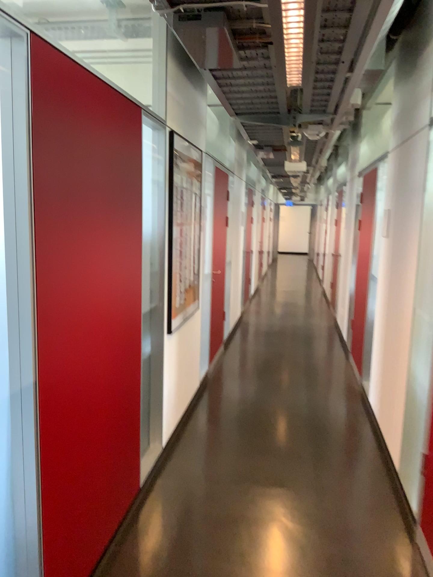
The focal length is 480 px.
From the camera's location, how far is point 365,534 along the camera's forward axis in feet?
8.17

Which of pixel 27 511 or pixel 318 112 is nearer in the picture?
pixel 27 511

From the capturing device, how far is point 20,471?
5.29ft

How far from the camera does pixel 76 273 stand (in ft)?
5.93

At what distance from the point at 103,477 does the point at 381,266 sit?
255cm

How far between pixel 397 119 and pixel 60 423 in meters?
2.75

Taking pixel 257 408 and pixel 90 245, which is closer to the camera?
pixel 90 245

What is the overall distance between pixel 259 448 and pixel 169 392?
2.44ft

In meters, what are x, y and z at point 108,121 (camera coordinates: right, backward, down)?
(-0.46, -2.05, -0.68)

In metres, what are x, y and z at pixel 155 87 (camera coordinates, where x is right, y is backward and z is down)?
(-0.35, -2.77, -1.12)

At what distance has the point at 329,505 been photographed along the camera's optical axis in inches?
107

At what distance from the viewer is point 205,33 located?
5.74 feet

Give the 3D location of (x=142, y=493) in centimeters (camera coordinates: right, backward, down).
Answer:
(-42, -273, 120)

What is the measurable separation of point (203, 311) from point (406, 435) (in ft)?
7.61

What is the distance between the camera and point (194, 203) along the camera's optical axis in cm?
382

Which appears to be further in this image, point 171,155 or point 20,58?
point 171,155

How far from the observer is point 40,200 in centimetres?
154

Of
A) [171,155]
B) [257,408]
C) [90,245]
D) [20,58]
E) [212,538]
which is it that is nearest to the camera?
[20,58]

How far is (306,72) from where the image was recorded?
2143 millimetres

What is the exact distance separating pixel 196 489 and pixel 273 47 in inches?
93.7

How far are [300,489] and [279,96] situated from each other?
232 centimetres

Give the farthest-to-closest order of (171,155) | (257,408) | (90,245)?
(257,408) → (171,155) → (90,245)

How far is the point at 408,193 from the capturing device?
292cm
